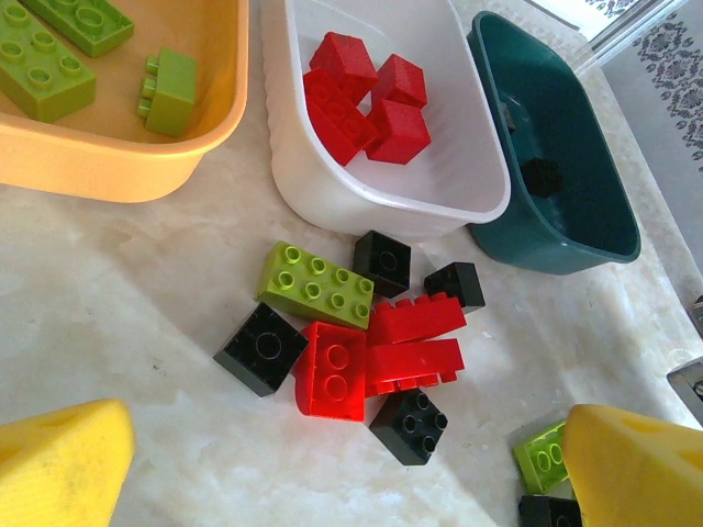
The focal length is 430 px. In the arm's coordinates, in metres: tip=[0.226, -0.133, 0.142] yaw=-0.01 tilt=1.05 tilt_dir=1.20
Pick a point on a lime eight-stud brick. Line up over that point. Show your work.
Lime eight-stud brick: at (301, 284)
Where the gripper would land: (190, 460)
Gap right in the picture ~ 0.038 m
Gap up in the picture ~ 0.087 m
Picture right, in the arm's axes = (cos(yaw), sin(yaw)) = (cos(-0.01), sin(-0.01)) = (1.000, -0.010)
Picture up, in the arm's axes = (-sin(yaw), cos(yaw)) = (0.010, 1.000)
Move = gap right * picture right + gap up * picture up = 0.038 * (1.000, -0.010) + 0.087 * (0.010, 1.000) = (0.039, 0.087) m
Goal = tip + move = (0.226, -0.133) + (0.039, 0.087) = (0.265, -0.046) m
Distance to move = sqrt(0.039**2 + 0.087**2) = 0.095 m
Lined up before the move (within 0.02 m)? 0.095 >= 0.02, so no
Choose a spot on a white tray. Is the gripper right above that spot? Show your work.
White tray: at (455, 186)
Where the gripper would land: (190, 460)
Gap right in the picture ~ 0.156 m
Gap up in the picture ~ 0.198 m
Picture right, in the arm's axes = (cos(yaw), sin(yaw)) = (cos(-0.01), sin(-0.01)) = (1.000, -0.010)
Picture up, in the arm's axes = (-sin(yaw), cos(yaw)) = (0.010, 1.000)
Move = gap right * picture right + gap up * picture up = 0.156 * (1.000, -0.010) + 0.198 * (0.010, 1.000) = (0.158, 0.196) m
Goal = tip + move = (0.226, -0.133) + (0.158, 0.196) = (0.384, 0.063) m
Distance to move = sqrt(0.158**2 + 0.196**2) = 0.252 m
Lined up (within 0.02 m)? 0.252 >= 0.02, so no
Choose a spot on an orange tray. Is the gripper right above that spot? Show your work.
Orange tray: at (99, 154)
Where the gripper would land: (190, 460)
Gap right in the picture ~ -0.067 m
Gap up in the picture ~ 0.097 m
Picture right, in the arm's axes = (cos(yaw), sin(yaw)) = (cos(-0.01), sin(-0.01)) = (1.000, -0.010)
Picture up, in the arm's axes = (-sin(yaw), cos(yaw)) = (0.010, 1.000)
Move = gap right * picture right + gap up * picture up = -0.067 * (1.000, -0.010) + 0.097 * (0.010, 1.000) = (-0.066, 0.098) m
Goal = tip + move = (0.226, -0.133) + (-0.066, 0.098) = (0.160, -0.035) m
Distance to move = sqrt((-0.066)**2 + 0.098**2) = 0.118 m
Lined up (within 0.02 m)? 0.118 >= 0.02, so no
